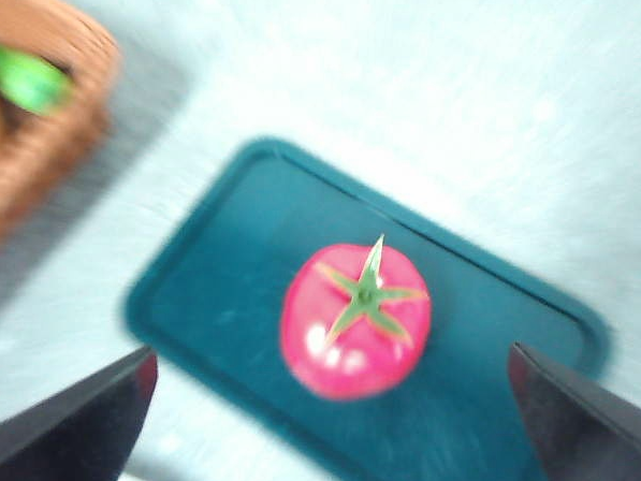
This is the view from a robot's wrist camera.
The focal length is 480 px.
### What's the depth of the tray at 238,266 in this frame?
308mm

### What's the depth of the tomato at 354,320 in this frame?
227mm

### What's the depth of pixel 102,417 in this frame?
100mm

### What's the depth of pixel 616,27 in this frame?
354mm

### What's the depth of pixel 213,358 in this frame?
289mm

